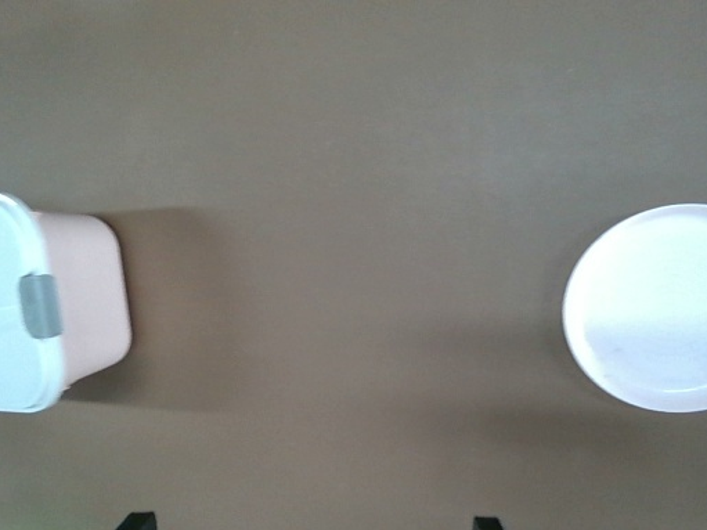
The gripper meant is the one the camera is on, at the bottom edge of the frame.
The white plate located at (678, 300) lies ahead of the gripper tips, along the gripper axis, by 31.5cm.
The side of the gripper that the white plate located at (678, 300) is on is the right.
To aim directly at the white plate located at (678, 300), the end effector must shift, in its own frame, up.
